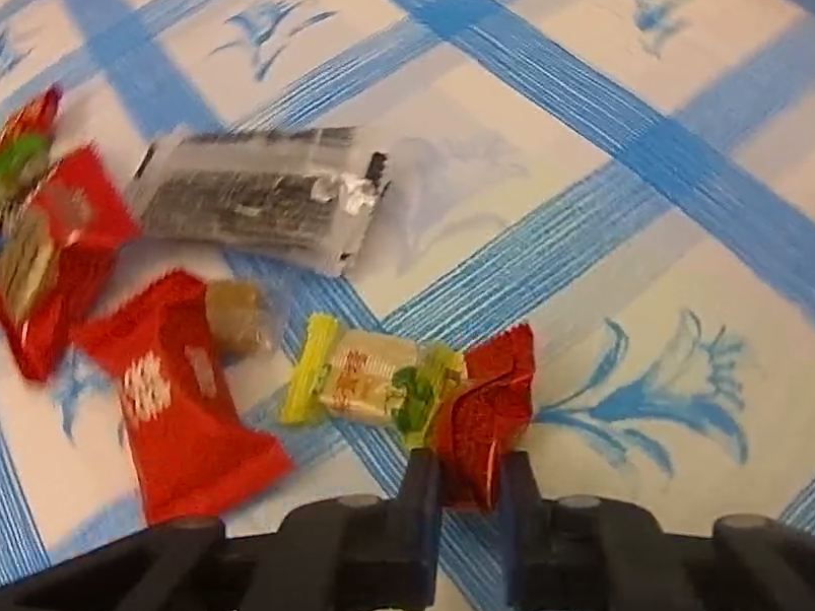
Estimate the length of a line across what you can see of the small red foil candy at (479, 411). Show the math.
Real span ≈ 1.7 cm
Endpoints: (451, 399), (523, 431)
Span in the image = √((523 - 451)² + (431 - 399)²) = 79 px
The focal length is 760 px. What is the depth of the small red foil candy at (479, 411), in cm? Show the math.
Depth = focal length · real span / span in the image = 760 · 1.7 / 79 = 16.4 cm
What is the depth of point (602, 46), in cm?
26.7
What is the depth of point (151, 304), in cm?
19.2
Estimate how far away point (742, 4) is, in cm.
27.3
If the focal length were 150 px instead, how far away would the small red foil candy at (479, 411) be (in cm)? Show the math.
Depth = focal length · real span / span in the image = 150 · 1.7 / 79 = 3.2 cm
